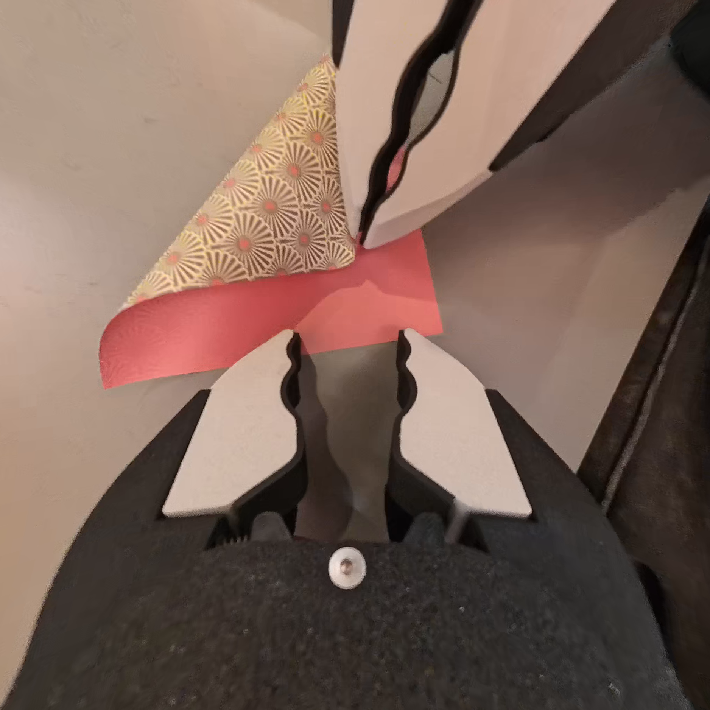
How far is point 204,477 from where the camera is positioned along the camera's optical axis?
0.218 feet

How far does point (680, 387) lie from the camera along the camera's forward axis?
0.575ft

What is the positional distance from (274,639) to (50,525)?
0.156 metres

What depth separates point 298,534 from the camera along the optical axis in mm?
133

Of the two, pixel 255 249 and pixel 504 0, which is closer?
pixel 504 0

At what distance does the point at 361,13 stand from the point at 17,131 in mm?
202

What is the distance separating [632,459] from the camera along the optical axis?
166 millimetres

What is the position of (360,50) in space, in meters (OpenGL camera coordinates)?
(0.001, 0.092, -0.093)

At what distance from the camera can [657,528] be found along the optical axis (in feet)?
0.507

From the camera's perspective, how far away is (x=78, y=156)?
0.532 feet

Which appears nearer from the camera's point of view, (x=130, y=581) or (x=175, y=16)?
(x=130, y=581)

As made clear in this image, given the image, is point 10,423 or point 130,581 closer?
point 130,581

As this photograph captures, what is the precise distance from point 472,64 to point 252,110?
5.29 inches

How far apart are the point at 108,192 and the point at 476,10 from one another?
0.180 m

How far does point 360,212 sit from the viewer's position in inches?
4.84

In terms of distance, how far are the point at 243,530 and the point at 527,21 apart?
0.136 meters

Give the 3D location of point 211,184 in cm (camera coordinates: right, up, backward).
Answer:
(-7.6, 9.0, -16.0)

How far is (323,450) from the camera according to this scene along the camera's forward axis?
0.139 m

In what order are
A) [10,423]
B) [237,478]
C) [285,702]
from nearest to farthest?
[285,702]
[237,478]
[10,423]

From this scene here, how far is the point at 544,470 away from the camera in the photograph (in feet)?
0.226

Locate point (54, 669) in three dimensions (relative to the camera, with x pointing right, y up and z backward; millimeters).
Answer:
(-42, -44, -42)

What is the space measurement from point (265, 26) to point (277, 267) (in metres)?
0.167

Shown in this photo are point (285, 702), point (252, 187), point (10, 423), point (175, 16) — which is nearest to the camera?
point (285, 702)
